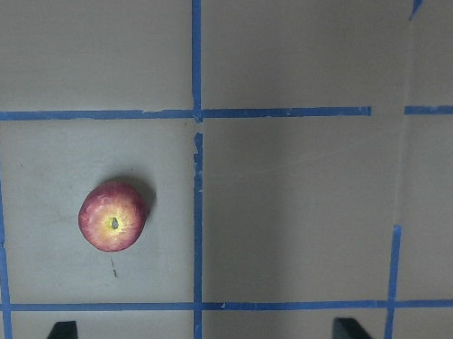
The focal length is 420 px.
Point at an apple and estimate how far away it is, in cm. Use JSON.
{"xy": [112, 217], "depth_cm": 43.8}
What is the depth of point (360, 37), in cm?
46.4
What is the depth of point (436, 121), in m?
0.480
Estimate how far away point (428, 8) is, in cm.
45.8
